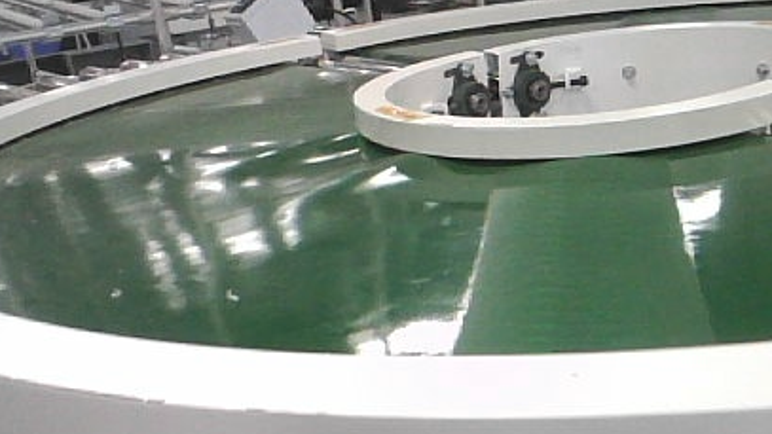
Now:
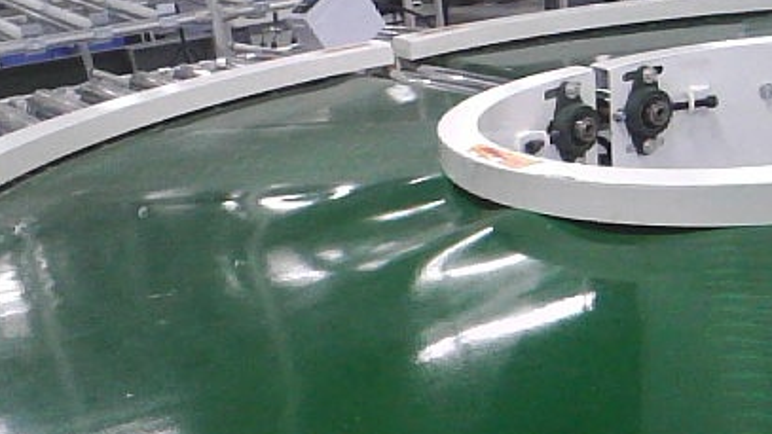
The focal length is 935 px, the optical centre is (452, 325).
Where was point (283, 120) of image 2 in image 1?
[225, 100]
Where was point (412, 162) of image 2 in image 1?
[335, 125]
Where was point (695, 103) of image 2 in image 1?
[570, 82]
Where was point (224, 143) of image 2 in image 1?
[175, 117]
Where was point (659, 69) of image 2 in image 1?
[539, 54]
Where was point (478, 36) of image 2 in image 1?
[397, 31]
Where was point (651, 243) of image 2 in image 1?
[507, 170]
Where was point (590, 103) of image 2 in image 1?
[483, 81]
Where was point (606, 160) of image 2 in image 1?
hidden
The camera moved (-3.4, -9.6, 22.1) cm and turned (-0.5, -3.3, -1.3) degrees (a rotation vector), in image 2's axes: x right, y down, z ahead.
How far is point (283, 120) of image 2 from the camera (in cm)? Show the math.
In image 1: (225, 100)
Lens distortion: small
With the camera's turn undone = (225, 100) rotated by (0.5, 3.3, 1.3) degrees = (286, 90)
Shift in y = 90 - 120 = -30 px
Pixels from centre = 90 - 325 = -235 px
Depth = (focal length × move down - pixels from centre × move ahead) / shift = (935 × (-9.6) - (-235) × 22.1) / (-30) = (-8976 - (-5193.5)) / (-30) = -3782.5 / (-30) = 126.1 cm
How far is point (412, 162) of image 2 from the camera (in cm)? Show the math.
In image 1: (335, 125)
Lens distortion: small
With the camera's turn undone = (335, 125) rotated by (0.5, 3.3, 1.3) degrees = (394, 116)
Shift in y = 116 - 162 = -46 px
Pixels from centre = 116 - 325 = -209 px
Depth = (focal length × move down - pixels from centre × move ahead) / shift = (935 × (-9.6) - (-209) × 22.1) / (-46) = (-8976 - (-4618.9)) / (-46) = -4357.1 / (-46) = 94.7 cm
